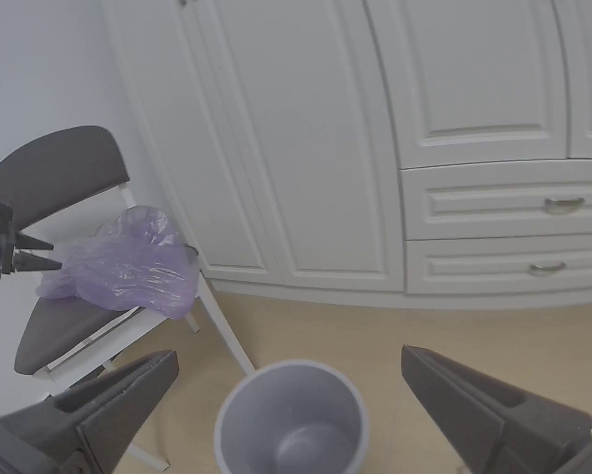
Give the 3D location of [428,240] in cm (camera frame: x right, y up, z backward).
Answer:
(33.6, -0.9, -57.1)

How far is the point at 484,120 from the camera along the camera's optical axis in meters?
0.391

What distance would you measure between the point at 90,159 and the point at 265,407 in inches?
29.43

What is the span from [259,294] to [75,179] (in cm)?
75.5

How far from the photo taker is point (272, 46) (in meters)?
0.462

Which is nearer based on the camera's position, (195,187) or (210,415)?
(210,415)

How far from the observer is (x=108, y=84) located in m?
0.706

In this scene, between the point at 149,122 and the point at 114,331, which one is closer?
the point at 114,331

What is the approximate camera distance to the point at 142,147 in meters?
0.893

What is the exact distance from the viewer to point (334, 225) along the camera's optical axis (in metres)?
0.656

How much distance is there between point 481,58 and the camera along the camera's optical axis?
0.333m

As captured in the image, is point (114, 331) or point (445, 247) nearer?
point (114, 331)

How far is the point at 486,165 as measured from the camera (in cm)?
42.8

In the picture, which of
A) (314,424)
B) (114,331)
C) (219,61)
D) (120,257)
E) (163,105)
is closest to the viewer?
(114,331)

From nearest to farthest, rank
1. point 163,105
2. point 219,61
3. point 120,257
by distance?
point 120,257 < point 219,61 < point 163,105

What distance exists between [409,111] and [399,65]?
9.6 cm

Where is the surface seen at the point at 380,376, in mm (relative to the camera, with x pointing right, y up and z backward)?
(219, -356, -553)

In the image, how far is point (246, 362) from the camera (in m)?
0.565

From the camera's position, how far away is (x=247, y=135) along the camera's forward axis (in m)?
0.606

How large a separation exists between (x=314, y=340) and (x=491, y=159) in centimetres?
67.0

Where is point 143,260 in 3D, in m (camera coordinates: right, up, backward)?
(-0.254, -0.040, -0.360)

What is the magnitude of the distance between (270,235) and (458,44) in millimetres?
682

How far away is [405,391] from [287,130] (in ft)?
2.283
